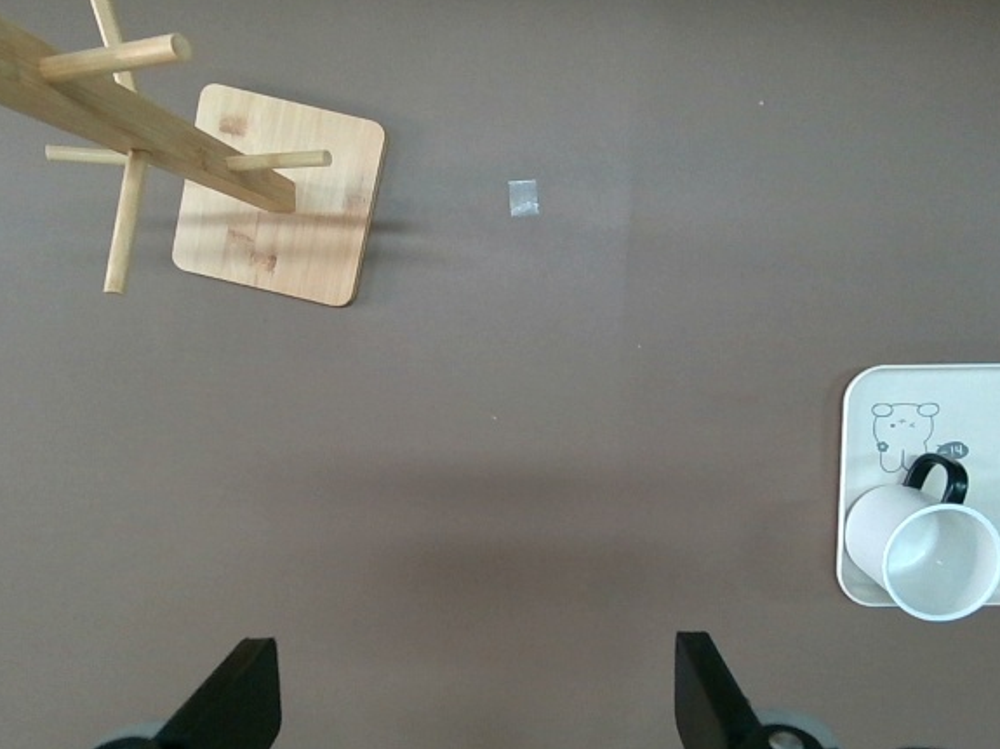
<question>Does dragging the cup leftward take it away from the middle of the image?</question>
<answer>No</answer>
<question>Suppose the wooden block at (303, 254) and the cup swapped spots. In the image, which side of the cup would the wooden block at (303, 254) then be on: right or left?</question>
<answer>Right</answer>
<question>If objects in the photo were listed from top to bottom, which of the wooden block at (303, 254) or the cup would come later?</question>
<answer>The cup</answer>
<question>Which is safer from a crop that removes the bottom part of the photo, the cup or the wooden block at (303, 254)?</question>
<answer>The wooden block</answer>
